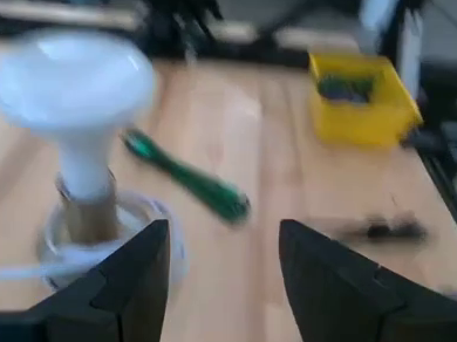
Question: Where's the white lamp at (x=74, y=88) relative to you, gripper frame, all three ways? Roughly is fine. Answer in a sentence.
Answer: Head 3 inches left, 1 inch up and 4 inches forward.

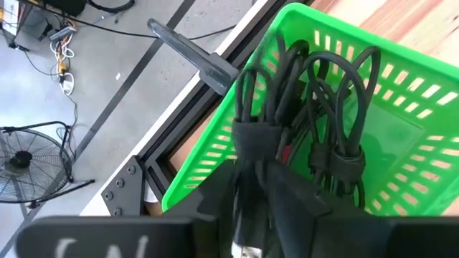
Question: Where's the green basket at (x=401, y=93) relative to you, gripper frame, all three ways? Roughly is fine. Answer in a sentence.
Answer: Head 3 inches right, 1 inch up and 1 inch forward.

